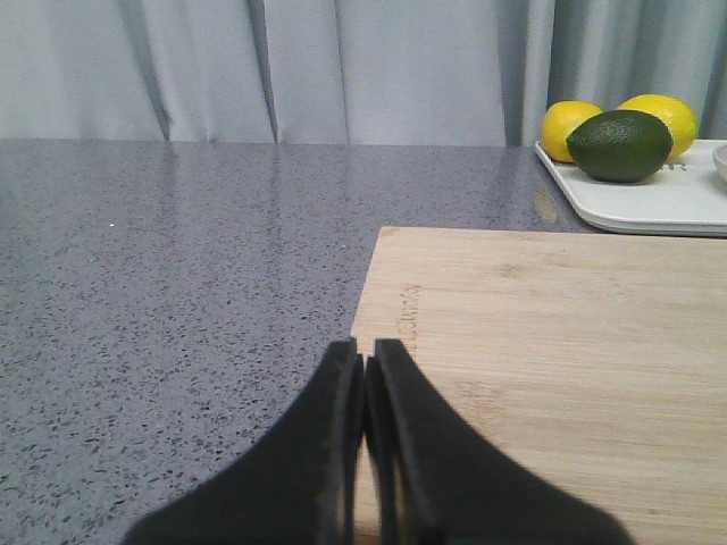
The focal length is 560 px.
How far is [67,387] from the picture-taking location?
25.2cm

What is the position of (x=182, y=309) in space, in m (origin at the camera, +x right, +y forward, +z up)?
(-0.103, 0.315, -0.035)

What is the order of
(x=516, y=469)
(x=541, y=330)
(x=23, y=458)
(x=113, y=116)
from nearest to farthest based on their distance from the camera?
1. (x=516, y=469)
2. (x=23, y=458)
3. (x=541, y=330)
4. (x=113, y=116)

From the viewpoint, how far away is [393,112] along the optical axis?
66.2 centimetres

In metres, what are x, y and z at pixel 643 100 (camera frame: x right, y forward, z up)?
(0.283, 0.570, 0.149)

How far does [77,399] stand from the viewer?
0.245m

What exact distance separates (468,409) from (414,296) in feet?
0.293

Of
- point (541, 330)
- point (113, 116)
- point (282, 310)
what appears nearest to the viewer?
point (541, 330)

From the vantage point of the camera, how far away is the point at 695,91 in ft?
2.078

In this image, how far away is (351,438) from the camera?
94 mm

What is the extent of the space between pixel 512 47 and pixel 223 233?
40.5 cm

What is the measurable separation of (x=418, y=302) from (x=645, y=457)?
12.5 cm

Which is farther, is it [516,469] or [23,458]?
[23,458]

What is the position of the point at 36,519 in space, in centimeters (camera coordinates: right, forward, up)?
(-10.9, 18.7, -9.1)

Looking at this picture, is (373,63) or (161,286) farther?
(373,63)

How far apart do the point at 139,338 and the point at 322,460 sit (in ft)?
0.795

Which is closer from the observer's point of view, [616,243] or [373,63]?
[616,243]

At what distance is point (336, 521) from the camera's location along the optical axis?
0.214 feet

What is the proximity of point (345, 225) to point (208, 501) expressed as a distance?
1.226 ft

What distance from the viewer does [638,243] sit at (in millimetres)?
354

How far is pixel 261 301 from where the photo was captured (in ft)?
1.056

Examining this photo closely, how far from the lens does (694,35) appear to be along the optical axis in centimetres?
61.6

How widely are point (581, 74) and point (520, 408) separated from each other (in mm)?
541
